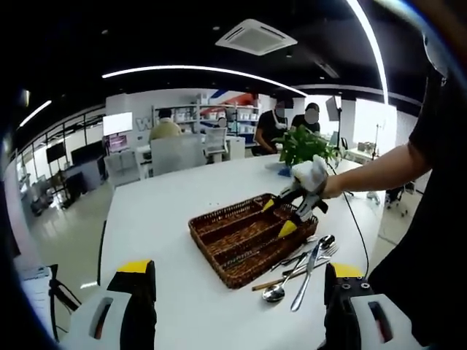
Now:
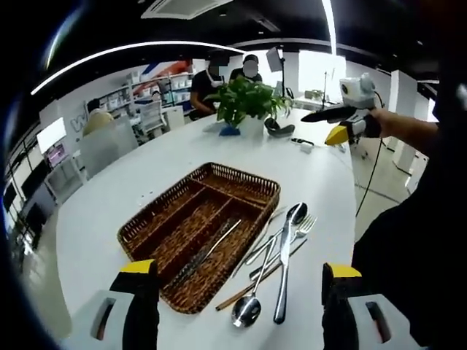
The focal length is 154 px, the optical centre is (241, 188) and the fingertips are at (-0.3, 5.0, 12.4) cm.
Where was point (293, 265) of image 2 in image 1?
[314, 275]
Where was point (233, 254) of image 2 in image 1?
[273, 257]
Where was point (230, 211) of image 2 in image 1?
[278, 230]
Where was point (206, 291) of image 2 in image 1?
[248, 275]
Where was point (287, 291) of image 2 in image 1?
[305, 291]
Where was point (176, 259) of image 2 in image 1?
[231, 250]
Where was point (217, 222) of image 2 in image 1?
[267, 234]
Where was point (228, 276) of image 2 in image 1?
[267, 270]
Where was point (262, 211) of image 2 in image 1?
[301, 234]
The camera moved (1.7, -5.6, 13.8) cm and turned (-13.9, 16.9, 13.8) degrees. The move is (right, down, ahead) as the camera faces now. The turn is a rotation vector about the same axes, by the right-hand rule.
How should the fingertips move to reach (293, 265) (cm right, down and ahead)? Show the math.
In image 1: (314, 275)
Lens distortion: too large to triangulate
Depth by eye ≈ 26.3 cm
Right of the camera ≈ 10.1 cm
Down from the camera ≈ 15.0 cm
From the fingertips = (right, down, depth) - fingertips = (10.1, 15.0, 26.3) - (-0.3, 5.0, 12.4) = (10.4, 10.0, 13.9) cm
Between the fingers? no
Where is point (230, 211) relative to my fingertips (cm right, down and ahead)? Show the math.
In image 1: (278, 230)
Lens distortion: small
Without the rotation = (278, 230) rotated by (13.9, -16.9, -13.8) degrees = (236, 187)
Disparity in y = 187 - 211 = -24 px
Pixels from centre = 187 - 188 = -1 px
Depth = (focal length × move down - pixels from centre × move ahead) / disparity = (154 × (-5.6) - (-1) × 13.8) / (-24) = (-862.4 - (-13.8)) / (-24) = -848.6 / (-24) = 35.4 cm
Right of the camera = (x - centre x) × depth / focal length = (230 - 241) × 35.4 / 154 = -2.5 cm
Down from the camera = (y - centre y) × depth / focal length = (211 - 188) × 35.4 / 154 = 5.3 cm
From the fingertips = (right, down, depth) - fingertips = (-2.5, 5.3, 35.4) - (-0.3, 5.0, 12.4) = (-2.2, 0.3, 23.0) cm
Between the fingers? no
